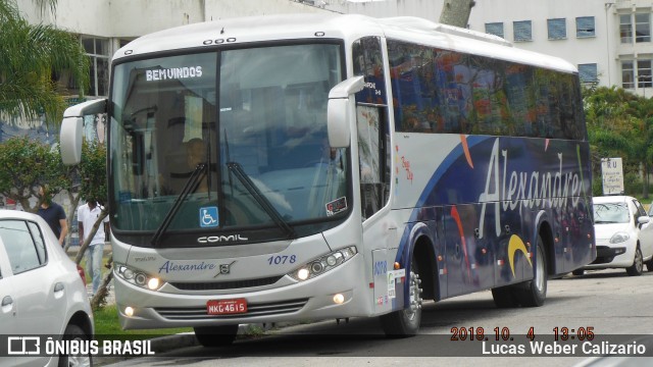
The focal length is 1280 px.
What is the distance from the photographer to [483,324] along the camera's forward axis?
16578 mm

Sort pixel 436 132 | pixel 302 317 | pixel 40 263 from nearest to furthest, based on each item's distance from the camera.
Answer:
pixel 40 263
pixel 302 317
pixel 436 132

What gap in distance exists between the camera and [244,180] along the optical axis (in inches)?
510

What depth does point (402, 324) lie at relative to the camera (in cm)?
1458

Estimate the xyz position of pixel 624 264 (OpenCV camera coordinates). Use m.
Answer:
(6.67, 1.81, 28.50)

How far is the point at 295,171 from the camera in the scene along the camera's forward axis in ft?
42.4

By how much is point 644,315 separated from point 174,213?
22.4 ft

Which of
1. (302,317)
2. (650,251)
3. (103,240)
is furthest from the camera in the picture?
(650,251)

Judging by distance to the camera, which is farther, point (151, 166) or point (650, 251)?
point (650, 251)

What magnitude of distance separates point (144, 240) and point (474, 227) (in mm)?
5328

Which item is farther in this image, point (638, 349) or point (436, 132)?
point (436, 132)

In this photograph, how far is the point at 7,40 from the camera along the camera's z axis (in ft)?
60.2

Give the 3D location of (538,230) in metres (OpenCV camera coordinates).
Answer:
(3.25, 0.73, 19.59)

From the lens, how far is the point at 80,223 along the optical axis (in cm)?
2188

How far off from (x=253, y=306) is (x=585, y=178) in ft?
36.5

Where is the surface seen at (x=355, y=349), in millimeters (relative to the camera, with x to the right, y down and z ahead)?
(316, 1804, 13883)

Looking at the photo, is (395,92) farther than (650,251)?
No

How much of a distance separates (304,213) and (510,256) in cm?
613

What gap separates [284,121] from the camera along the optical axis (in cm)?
1304

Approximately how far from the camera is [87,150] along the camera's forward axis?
652 inches

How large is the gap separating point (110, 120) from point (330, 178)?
252 cm

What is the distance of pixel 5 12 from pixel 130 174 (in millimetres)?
6204

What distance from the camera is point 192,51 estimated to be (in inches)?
533
